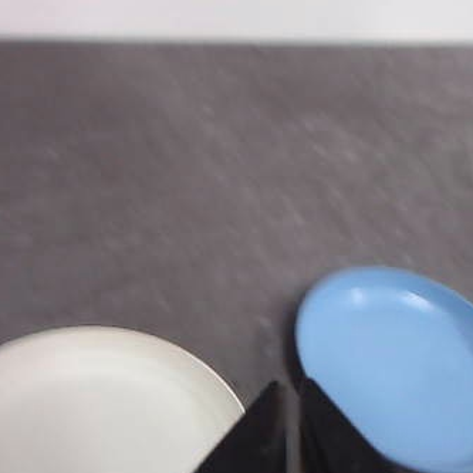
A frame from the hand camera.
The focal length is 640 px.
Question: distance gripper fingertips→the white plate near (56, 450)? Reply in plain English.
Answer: Something like 333 mm.

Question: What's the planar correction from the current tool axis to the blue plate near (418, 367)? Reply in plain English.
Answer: It's 102 mm to the right and 211 mm down in the gripper's frame.

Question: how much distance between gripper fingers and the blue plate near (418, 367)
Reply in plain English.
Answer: About 430 mm.

